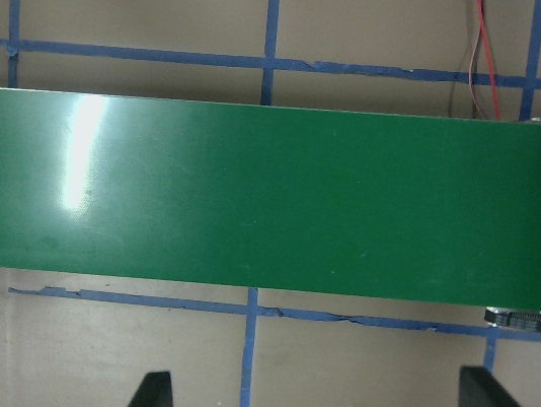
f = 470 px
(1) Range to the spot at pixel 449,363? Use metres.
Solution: approximately 0.46 metres
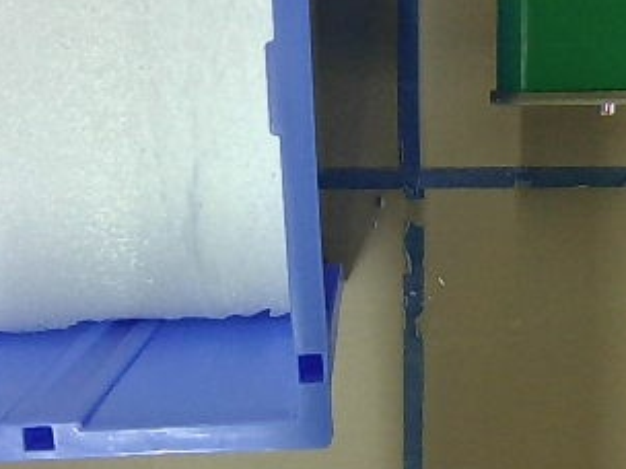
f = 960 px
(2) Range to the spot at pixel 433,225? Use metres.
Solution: approximately 0.46 metres
